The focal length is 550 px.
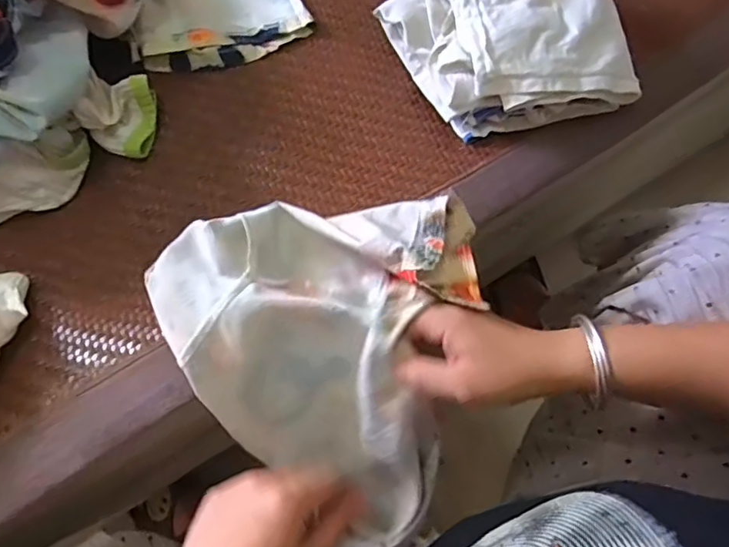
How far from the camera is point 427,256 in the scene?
0.378 meters

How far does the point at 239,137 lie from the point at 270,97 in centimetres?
5.3

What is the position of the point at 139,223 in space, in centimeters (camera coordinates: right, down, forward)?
(-18.7, -4.2, 46.3)

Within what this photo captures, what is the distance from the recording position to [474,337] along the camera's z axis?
35.3 cm

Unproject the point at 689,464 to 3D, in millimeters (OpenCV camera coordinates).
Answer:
(239, 140, 409)

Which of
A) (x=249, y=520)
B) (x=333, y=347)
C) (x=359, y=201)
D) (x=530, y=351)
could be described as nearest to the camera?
(x=249, y=520)

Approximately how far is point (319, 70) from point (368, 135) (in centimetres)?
9.1

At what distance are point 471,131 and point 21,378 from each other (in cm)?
40.5

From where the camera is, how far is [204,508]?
34.6 cm

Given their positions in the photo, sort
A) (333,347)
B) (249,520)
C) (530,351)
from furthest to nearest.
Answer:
1. (333,347)
2. (530,351)
3. (249,520)

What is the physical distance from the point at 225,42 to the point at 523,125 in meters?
0.293

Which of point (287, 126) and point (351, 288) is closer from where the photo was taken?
point (351, 288)

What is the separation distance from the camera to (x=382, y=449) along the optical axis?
40.9 centimetres

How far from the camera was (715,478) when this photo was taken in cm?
39.9

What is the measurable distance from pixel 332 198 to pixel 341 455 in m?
0.207

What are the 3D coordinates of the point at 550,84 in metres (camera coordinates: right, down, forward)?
(0.153, -0.157, 0.450)

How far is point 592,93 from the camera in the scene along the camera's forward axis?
46.8 centimetres

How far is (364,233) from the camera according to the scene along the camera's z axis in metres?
0.401

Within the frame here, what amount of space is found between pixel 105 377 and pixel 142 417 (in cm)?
4.0

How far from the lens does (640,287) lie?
1.465 ft

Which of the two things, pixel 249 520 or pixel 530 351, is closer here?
pixel 249 520

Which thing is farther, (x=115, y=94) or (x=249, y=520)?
(x=115, y=94)

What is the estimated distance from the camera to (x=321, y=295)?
400 millimetres
